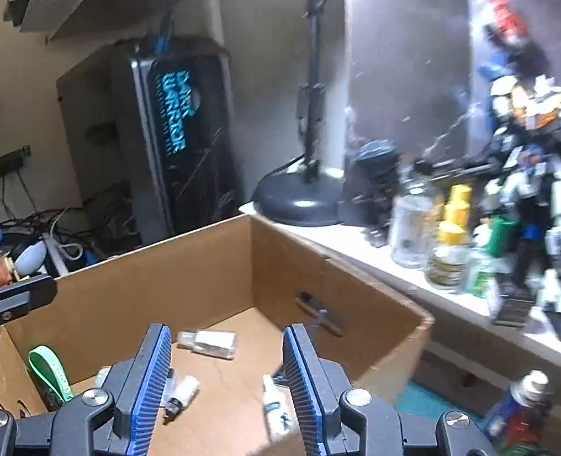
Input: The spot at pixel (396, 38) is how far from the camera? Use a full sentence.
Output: The range from the camera to the spot at pixel (396, 38) is 13.5 inches.
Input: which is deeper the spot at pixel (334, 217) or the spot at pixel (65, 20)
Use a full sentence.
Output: Out of the spot at pixel (334, 217) and the spot at pixel (65, 20), the one further from the camera is the spot at pixel (65, 20).
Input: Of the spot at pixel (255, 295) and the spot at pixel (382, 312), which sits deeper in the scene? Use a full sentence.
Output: Out of the spot at pixel (255, 295) and the spot at pixel (382, 312), the one further from the camera is the spot at pixel (255, 295).
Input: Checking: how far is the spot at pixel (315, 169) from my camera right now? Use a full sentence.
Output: The range from the camera to the spot at pixel (315, 169) is 19.4 inches.
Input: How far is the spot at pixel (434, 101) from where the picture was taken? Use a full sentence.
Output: The photo places the spot at pixel (434, 101) at a depth of 14.4 inches.
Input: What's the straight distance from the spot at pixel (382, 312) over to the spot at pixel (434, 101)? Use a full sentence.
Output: The real-world distance between the spot at pixel (382, 312) and the spot at pixel (434, 101) is approximately 10.1 inches.
